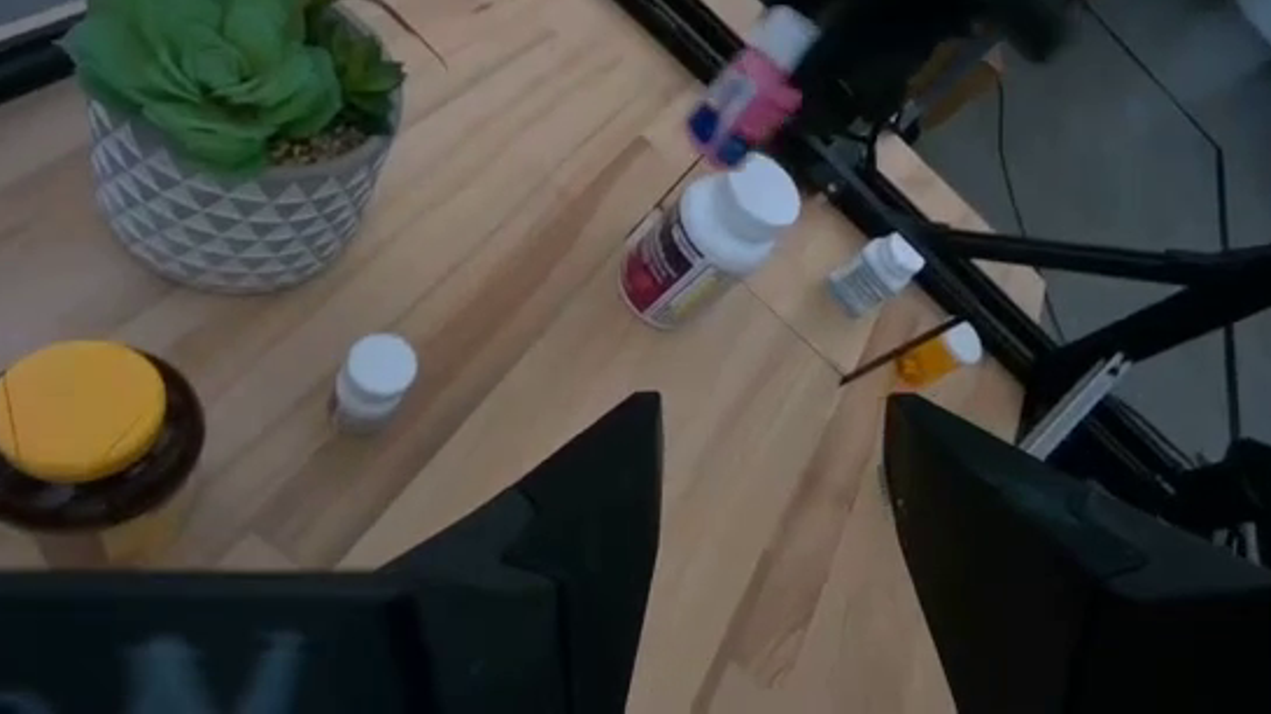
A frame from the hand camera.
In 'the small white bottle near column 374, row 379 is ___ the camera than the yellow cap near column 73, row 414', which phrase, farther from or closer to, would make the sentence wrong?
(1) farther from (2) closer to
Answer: (2)
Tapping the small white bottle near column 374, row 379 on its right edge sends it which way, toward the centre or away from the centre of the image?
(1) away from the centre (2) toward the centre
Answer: (1)
